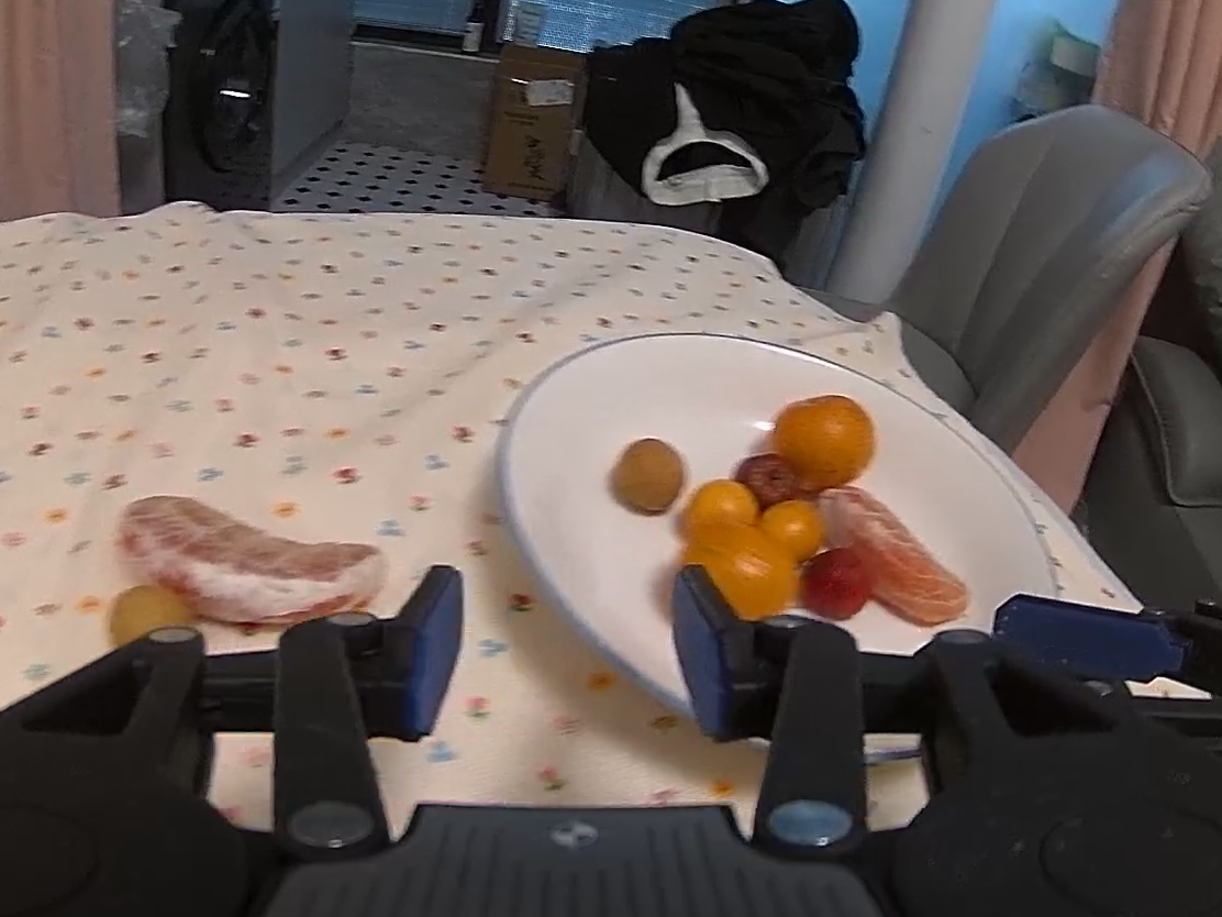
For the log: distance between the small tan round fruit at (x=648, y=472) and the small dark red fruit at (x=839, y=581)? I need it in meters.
I get 0.078 m.
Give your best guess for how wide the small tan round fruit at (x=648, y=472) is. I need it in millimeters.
It's about 25 mm across.
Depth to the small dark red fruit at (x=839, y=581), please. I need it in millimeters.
The camera is 262 mm from the small dark red fruit at (x=839, y=581).
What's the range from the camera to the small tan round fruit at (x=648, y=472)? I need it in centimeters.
29.2 cm or so.
